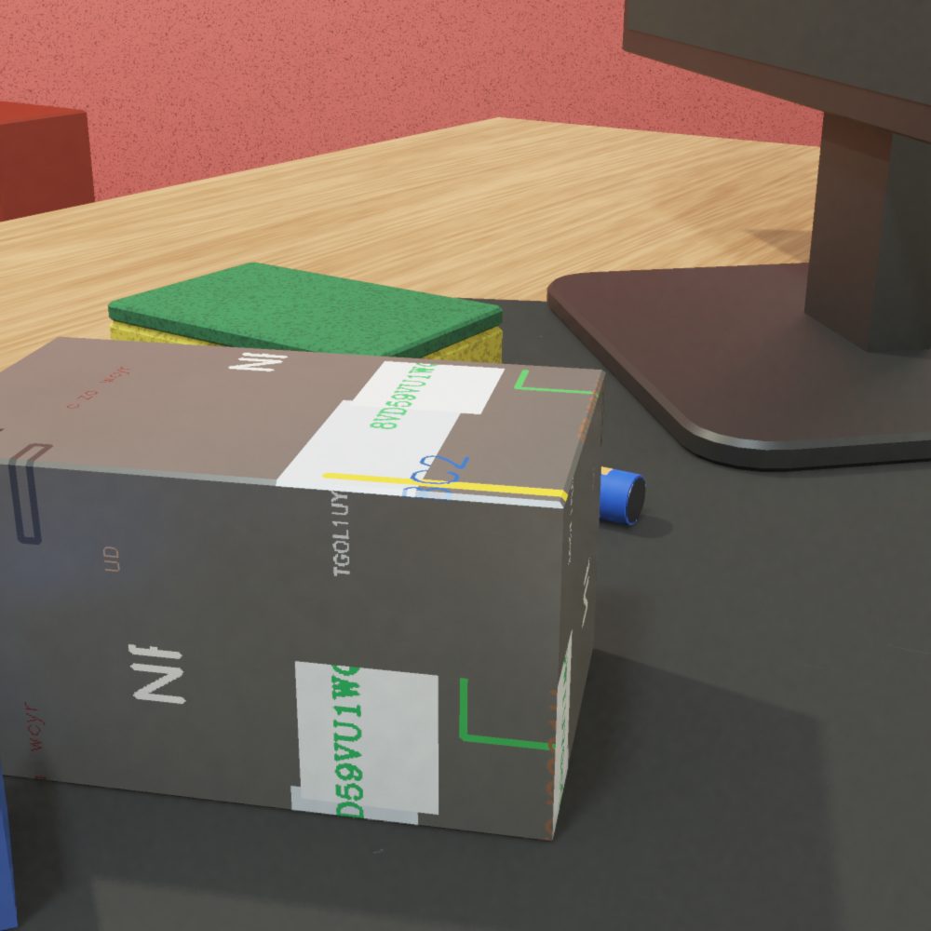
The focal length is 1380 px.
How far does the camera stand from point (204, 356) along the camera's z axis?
30.2 cm

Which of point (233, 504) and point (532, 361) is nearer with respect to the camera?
point (233, 504)

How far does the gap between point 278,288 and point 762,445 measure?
17.1 cm

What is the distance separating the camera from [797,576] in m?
0.354

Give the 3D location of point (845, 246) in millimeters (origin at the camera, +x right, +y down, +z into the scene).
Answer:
(141, -81, 513)

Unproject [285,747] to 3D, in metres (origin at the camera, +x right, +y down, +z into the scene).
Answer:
(-0.033, 0.052, 0.255)

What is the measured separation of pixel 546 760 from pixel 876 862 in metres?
0.062

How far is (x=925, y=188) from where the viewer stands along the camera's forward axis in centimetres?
48.4

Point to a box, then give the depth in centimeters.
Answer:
(299,578), 24.1 centimeters

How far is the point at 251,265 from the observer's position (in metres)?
0.501

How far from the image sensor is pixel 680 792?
26.7cm

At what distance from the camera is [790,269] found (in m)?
0.620

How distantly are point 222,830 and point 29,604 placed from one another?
5.5cm

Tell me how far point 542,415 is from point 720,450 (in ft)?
0.549

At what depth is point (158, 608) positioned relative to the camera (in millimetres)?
249

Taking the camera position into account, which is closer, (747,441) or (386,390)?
(386,390)

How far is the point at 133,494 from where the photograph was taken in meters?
0.241

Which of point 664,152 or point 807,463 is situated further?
point 664,152
